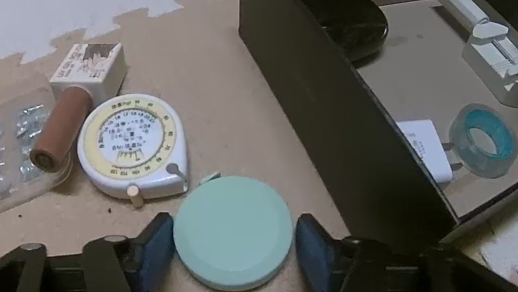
Suppose a robot drags the blue tape roll a little to the left. Relative to the image, is that away from the centre or toward the centre? -> toward the centre
Sweeping the mint green round disc away from the brown tube means moving it which way in the image, right or left? -> right
Leave the rightmost of the two items and take the other. Which one gets taken, the brown tube or the mint green round disc? -> the brown tube
If this photo is mirrored horizontally, which side of the white round tape measure will the blue tape roll be on, left or right? -> left
Which half of the photo should I crop off to remove the white round tape measure, left or right? -> left
